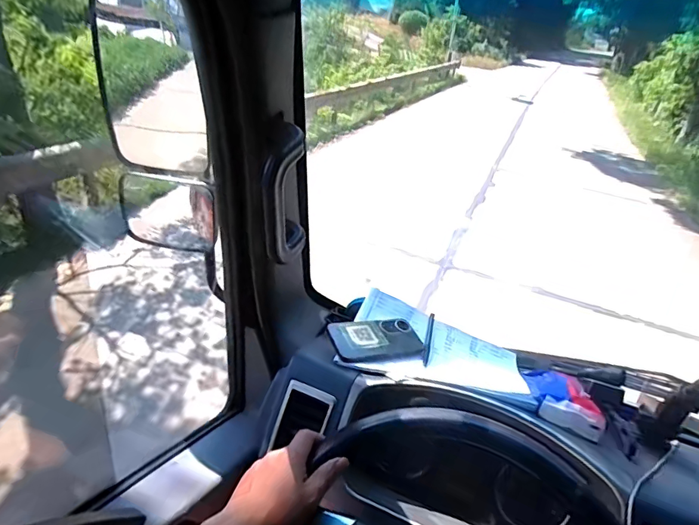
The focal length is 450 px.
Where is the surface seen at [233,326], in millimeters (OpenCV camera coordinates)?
(-193, 107, 755)

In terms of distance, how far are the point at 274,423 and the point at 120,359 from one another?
222.1 cm

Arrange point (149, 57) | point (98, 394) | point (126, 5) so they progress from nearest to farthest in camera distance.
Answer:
point (126, 5) < point (149, 57) < point (98, 394)

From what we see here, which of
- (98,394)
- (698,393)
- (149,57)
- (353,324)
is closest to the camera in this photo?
(698,393)

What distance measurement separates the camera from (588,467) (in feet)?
1.859

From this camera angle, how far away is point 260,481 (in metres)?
0.460

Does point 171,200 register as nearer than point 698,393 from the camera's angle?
No

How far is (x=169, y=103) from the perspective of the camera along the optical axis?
4.968 feet

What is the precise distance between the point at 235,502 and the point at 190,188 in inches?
30.23

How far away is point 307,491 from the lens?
0.463 m

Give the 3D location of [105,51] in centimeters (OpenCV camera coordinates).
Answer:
(-65.6, -56.8, 122.0)

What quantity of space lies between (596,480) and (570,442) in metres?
0.055

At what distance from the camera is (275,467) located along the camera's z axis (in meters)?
0.474

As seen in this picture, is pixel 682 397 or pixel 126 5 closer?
pixel 682 397

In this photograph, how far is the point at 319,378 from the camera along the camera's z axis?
2.207 ft

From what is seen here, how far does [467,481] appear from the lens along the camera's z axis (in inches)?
25.62

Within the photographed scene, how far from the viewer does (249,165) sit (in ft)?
1.944

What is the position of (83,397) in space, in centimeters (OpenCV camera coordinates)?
(-134.5, 67.9, 229.5)

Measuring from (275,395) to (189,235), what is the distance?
1.850 feet

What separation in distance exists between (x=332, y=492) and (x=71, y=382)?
7.141ft

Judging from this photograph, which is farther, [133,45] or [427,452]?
[133,45]

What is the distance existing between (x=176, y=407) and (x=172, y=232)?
5.144 feet

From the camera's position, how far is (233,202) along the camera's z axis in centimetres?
63.1
